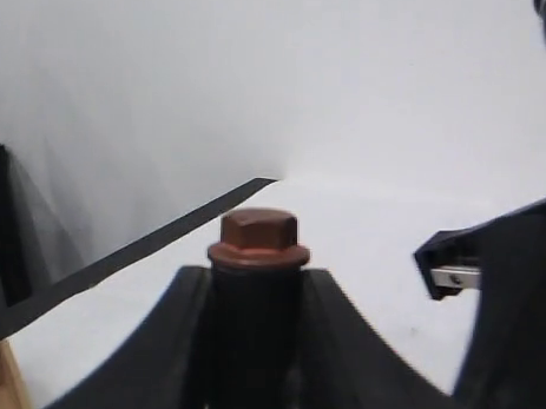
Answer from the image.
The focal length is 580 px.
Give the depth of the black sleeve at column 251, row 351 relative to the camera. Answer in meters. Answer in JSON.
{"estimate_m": 0.109}
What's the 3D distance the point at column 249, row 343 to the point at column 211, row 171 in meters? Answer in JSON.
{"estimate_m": 0.939}
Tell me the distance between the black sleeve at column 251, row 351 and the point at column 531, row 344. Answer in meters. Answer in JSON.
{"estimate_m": 0.082}
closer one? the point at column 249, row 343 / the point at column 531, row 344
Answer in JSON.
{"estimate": "point at column 249, row 343"}
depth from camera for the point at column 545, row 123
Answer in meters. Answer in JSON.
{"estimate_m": 0.702}
